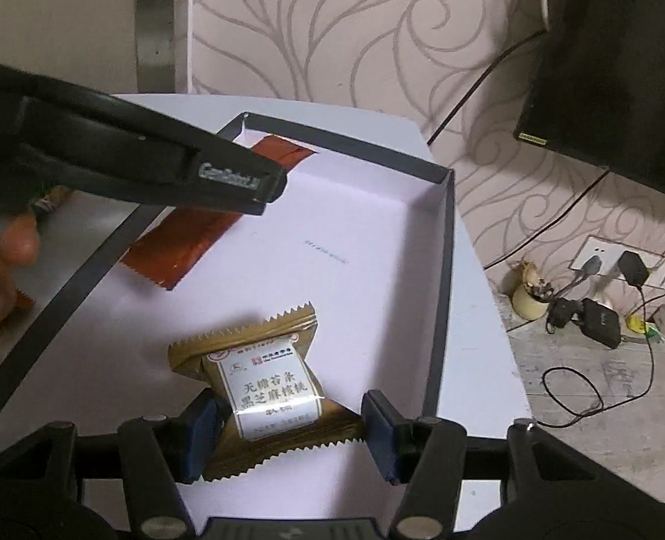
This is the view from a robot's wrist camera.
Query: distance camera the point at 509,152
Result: Looks like 62.2 centimetres.
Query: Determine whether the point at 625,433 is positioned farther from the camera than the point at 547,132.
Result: yes
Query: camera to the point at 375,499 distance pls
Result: About 16.9 centimetres.
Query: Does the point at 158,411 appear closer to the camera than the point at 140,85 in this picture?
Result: yes
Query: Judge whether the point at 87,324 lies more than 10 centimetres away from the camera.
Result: yes
